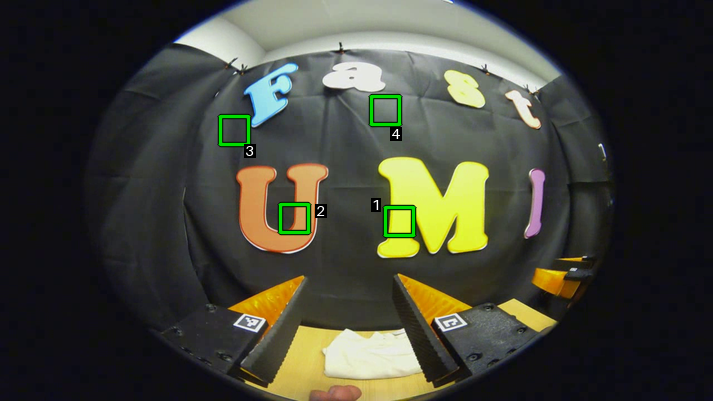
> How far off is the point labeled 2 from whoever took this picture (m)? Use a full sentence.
From the lens, the point labeled 2 is about 0.459 metres away.
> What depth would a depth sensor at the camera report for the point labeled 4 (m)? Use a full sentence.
The point labeled 4 is at a depth of 0.473 metres.
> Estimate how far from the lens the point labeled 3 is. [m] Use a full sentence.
The camera is separated from the point labeled 3 by 0.471 metres.
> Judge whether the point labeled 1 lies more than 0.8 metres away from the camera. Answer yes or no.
no
